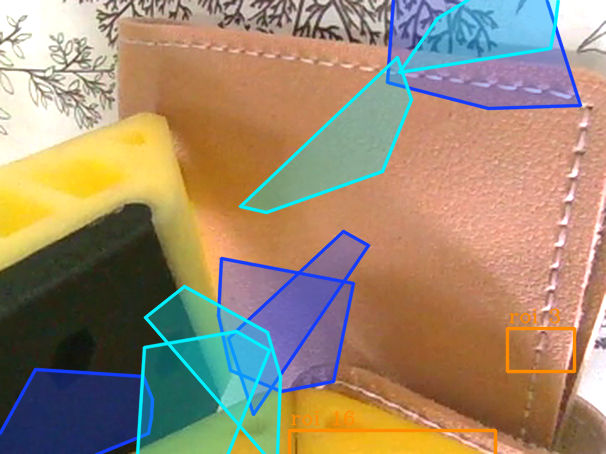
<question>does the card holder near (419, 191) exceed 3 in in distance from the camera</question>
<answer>Yes.</answer>
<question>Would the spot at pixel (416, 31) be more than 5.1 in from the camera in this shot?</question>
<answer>No.</answer>
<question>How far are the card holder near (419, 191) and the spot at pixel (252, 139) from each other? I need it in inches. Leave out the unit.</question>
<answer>1.1</answer>
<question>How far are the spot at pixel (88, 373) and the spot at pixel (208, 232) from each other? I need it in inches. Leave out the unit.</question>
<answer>1.9</answer>
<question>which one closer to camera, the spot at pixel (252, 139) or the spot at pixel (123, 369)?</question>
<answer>spot at pixel (123, 369)</answer>
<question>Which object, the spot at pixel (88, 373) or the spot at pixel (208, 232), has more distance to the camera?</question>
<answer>spot at pixel (208, 232)</answer>
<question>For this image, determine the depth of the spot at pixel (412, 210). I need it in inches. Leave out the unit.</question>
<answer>3.6</answer>
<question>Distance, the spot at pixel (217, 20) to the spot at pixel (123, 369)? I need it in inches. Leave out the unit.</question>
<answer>2.3</answer>
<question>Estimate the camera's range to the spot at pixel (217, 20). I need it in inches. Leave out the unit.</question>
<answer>4.1</answer>
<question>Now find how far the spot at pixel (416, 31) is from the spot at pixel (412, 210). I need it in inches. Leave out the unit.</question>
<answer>1.0</answer>
